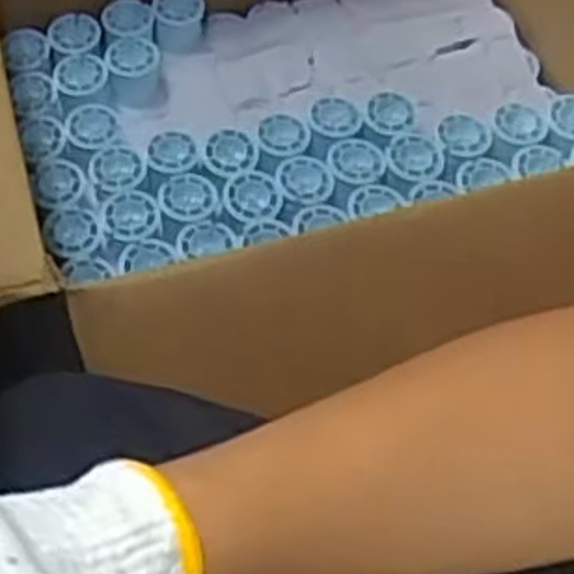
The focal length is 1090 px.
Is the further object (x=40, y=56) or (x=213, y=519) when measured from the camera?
(x=40, y=56)

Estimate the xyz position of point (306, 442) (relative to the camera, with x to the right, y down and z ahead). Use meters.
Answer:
(0.006, 0.054, 0.400)

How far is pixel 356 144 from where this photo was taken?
1.10 metres

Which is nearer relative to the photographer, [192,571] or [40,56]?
[192,571]

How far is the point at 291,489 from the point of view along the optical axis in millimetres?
396

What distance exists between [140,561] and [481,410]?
144 mm

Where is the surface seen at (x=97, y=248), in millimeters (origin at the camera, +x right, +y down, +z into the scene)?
(-176, -35, 1015)

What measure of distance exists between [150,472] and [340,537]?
79 millimetres

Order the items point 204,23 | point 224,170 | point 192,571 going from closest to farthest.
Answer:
point 192,571 < point 224,170 < point 204,23

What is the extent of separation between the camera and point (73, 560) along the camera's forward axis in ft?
1.13

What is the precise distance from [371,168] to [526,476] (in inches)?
26.50

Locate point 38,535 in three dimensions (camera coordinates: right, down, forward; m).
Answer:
(-0.077, 0.077, 0.343)

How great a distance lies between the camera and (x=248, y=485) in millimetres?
387

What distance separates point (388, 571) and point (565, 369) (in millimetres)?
103

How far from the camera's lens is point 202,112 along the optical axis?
3.843 ft

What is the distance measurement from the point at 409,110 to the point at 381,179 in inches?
4.47

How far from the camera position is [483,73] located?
46.90 inches

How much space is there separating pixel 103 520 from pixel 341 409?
0.334 ft

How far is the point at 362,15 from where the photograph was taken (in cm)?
123.1

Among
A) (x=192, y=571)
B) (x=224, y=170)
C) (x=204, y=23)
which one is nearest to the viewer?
(x=192, y=571)

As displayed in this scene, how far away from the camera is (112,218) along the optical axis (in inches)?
40.48

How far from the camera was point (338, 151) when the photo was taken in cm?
109.0
